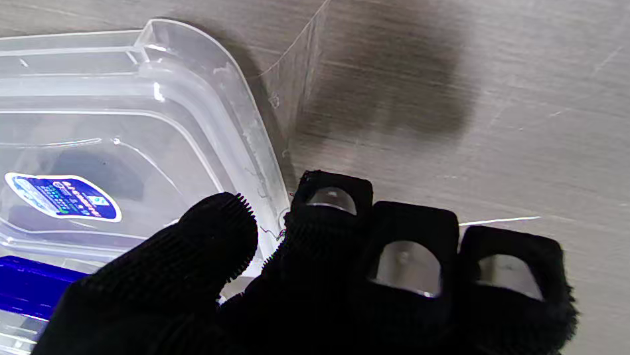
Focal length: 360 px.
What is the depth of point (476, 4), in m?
0.09
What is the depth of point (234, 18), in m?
0.10
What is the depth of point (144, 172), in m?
0.19
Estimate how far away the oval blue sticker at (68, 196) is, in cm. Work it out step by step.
Physical size ~ 5.8 cm
Edges: (16, 193), (113, 200)
Size in pixels = sqrt((113 - 16)**2 + (200 - 193)**2) = 97 px
Depth = focal length * physical size / size in pixels = 360 * 5.8 / 97 = 21.5 cm
